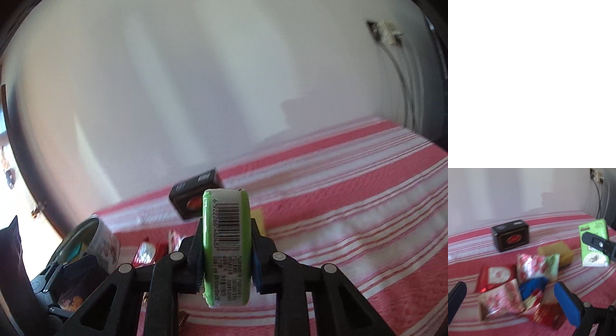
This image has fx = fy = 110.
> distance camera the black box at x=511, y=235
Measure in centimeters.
25.6
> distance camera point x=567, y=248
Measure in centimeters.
23.7
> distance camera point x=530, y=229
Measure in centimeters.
37.5
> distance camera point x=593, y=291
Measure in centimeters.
18.9
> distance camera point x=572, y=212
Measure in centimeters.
57.0
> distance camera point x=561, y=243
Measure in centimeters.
25.2
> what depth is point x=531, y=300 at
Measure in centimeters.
14.6
